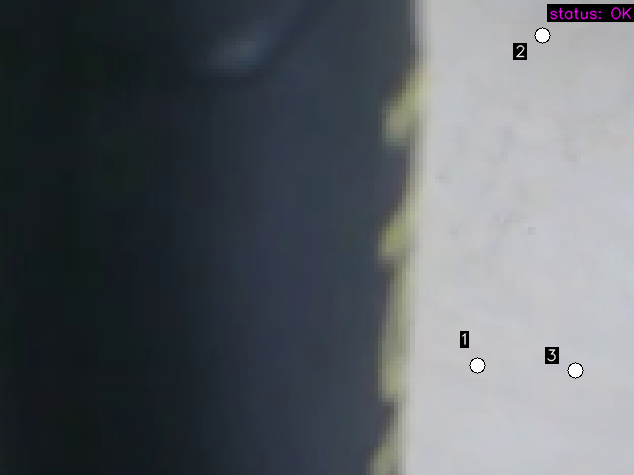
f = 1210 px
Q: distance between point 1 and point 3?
My estimate is 1.8 cm.

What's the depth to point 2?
The camera is 24.9 cm from point 2.

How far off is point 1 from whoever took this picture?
Close to 23.0 cm.

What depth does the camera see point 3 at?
It's about 23.1 cm away.

